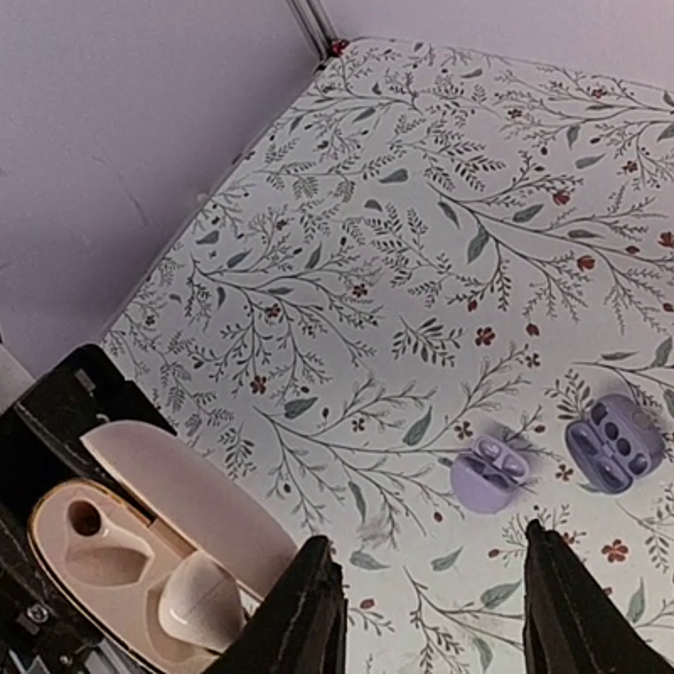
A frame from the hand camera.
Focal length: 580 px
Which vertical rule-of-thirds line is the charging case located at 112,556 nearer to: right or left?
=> left
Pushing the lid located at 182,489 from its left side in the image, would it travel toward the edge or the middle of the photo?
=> the middle
